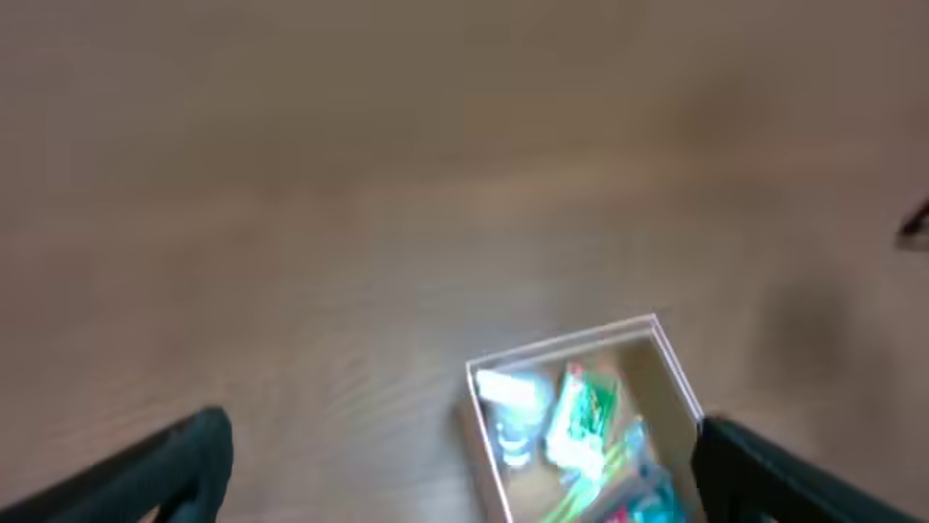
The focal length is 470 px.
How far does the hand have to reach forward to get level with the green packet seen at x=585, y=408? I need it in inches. Close to 11.2 inches.
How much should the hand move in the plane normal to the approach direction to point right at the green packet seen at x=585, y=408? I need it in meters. Shift 0.118 meters to the right and 0.262 meters down.
